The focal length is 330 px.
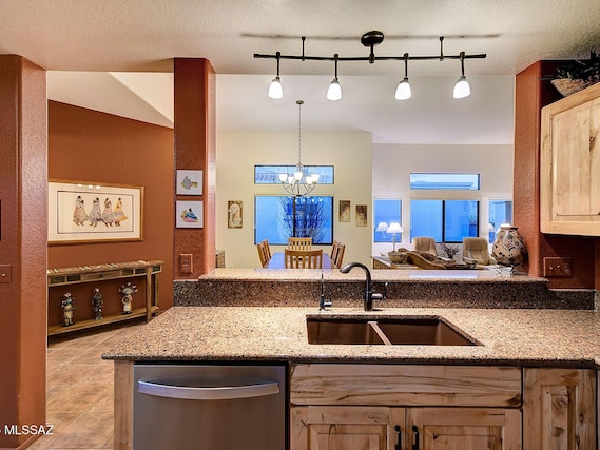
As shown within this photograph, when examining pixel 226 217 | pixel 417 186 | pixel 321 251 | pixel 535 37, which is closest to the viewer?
pixel 535 37

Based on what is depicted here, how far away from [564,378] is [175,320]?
1.64 m

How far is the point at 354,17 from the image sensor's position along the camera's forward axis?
1618 mm

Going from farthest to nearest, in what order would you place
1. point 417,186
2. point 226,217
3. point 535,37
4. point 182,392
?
1. point 417,186
2. point 226,217
3. point 535,37
4. point 182,392

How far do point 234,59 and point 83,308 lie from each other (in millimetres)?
3498

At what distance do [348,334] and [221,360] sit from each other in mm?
784

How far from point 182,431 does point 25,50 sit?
7.19 feet

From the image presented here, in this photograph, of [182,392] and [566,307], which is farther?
[566,307]

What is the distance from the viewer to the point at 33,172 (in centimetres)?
207

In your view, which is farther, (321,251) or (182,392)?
(321,251)

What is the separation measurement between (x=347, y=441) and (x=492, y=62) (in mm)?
2191

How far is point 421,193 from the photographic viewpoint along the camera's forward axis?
7775 mm

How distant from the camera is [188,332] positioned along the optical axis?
1.48m

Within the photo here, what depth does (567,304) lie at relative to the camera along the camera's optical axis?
1.92m

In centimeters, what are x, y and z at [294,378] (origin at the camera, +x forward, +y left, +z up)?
(125, 2, -58)

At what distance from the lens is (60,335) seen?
3.77 m

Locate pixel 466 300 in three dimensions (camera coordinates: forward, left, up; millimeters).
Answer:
(1914, -953, -435)

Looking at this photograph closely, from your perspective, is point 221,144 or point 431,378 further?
point 221,144

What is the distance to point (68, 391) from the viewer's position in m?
2.66

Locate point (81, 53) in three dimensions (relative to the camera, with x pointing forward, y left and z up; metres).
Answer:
(1.95, 1.27, 1.00)

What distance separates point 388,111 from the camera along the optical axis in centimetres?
509

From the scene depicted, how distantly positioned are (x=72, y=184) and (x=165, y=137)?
51.3 inches

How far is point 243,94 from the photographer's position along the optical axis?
4.30m
